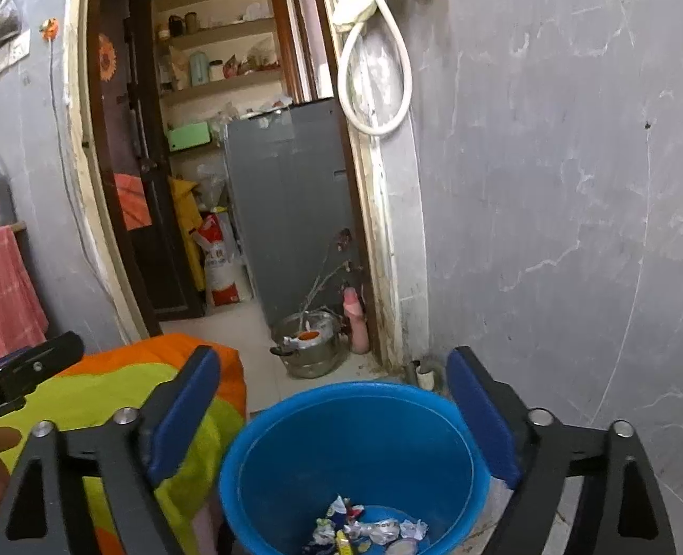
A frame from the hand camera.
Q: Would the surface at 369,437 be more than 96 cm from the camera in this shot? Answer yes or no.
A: no
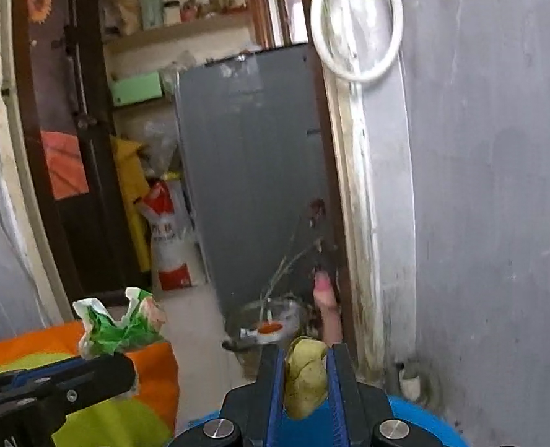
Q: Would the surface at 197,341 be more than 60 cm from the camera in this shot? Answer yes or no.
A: yes
